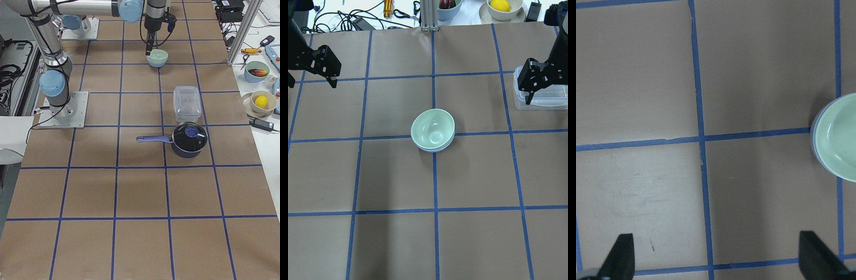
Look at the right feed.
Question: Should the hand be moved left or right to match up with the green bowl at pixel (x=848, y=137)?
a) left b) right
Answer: b

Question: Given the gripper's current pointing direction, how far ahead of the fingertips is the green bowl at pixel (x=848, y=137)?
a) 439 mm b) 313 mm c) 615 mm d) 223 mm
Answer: b

